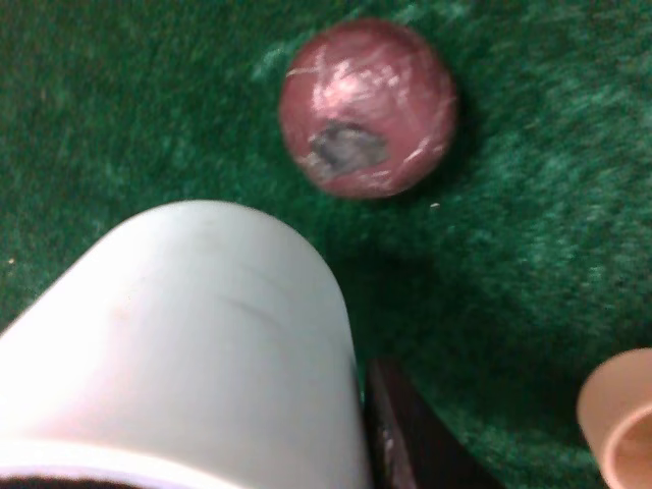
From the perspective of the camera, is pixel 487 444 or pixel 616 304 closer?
pixel 616 304

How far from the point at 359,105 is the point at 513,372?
0.15 m

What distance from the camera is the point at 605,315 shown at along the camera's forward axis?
10.25 inches

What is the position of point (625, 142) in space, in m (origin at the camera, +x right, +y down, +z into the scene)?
(0.112, -0.039, 0.236)

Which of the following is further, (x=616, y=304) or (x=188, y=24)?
(x=616, y=304)

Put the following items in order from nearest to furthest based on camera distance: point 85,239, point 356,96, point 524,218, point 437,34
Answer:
point 356,96
point 437,34
point 524,218
point 85,239

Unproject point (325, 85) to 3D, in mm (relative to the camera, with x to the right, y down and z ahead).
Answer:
(-1, -49, 189)

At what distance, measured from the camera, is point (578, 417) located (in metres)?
0.28

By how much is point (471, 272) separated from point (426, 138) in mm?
85

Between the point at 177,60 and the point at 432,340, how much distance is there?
0.16 metres

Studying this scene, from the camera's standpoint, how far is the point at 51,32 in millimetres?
241

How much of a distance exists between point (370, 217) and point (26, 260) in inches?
6.03

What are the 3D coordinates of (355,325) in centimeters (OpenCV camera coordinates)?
(1.2, 3.5, 27.3)

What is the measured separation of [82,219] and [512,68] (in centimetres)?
18.5

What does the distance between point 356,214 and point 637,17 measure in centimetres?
12.4

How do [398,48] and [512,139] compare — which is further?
[512,139]

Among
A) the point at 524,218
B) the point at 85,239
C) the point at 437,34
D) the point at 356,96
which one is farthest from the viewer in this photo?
the point at 85,239

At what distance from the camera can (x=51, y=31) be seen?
0.791ft

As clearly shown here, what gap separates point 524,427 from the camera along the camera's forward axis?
0.928 ft

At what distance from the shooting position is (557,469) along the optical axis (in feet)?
0.95

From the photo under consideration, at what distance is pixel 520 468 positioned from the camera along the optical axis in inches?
11.43

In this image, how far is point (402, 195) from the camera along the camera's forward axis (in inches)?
9.85

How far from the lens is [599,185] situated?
0.796 feet
